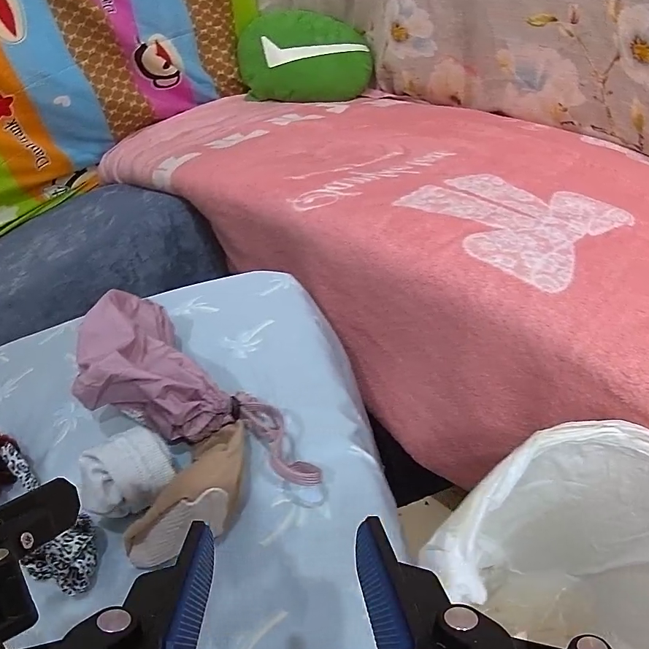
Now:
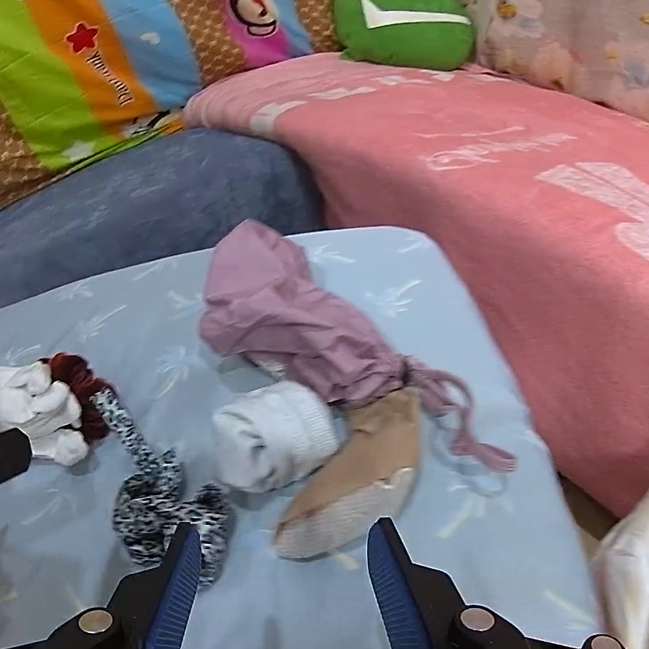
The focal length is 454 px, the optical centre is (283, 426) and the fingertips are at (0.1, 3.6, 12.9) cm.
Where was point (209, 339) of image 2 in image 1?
[79, 397]
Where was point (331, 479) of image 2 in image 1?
[160, 502]
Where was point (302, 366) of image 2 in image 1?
[151, 412]
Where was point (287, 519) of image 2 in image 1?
[132, 537]
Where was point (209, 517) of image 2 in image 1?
[78, 538]
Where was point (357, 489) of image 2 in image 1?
[170, 508]
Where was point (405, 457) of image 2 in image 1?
[211, 479]
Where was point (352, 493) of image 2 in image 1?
[168, 511]
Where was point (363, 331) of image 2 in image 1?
[193, 378]
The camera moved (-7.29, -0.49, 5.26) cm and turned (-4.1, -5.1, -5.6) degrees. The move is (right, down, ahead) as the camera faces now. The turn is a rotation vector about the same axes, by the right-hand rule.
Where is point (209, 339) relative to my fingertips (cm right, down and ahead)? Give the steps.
Same point in image 1: (79, 397)
Lens distortion: too large to triangulate
Estimated depth ≈ 26.0 cm
Right of the camera = (x - centre x) · depth / focal length = (209 - 283) · 26.0 / 454 = -4.2 cm
Down from the camera = (y - centre y) · depth / focal length = (339 - 426) · 26.0 / 454 = -5.0 cm
From the fingertips = (right, down, depth) - fingertips = (-4.2, -5.0, 26.0) - (0.1, 3.6, 12.9) = (-4.3, -8.6, 13.1) cm
Between the fingers? no
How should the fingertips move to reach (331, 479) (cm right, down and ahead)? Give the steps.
Same point in image 1: (160, 502)
Lens distortion: small
Without the rotation = (160, 502) rotated by (4.1, 5.1, 5.6) degrees = (198, 458)
Parallax in x = 198 - 331 = -133 px
Pixels from centre = 198 - 283 = -85 px
Depth = (focal length · move right - pixels from centre · move ahead) / parallax = (454 · (-7.29) - (-85) · 5.26) / (-133) = (-3309.66 - (-447.1)) / (-133) = -2862.56 / (-133) = 21.5 cm
Right of the camera = (x - centre x) · depth / focal length = (331 - 283) · 21.5 / 454 = 2.3 cm
Down from the camera = (y - centre y) · depth / focal length = (479 - 426) · 21.5 / 454 = 2.5 cm
From the fingertips = (right, down, depth) - fingertips = (2.3, 2.5, 21.5) - (0.1, 3.6, 12.9) = (2.2, -1.1, 8.6) cm
Between the fingers? no
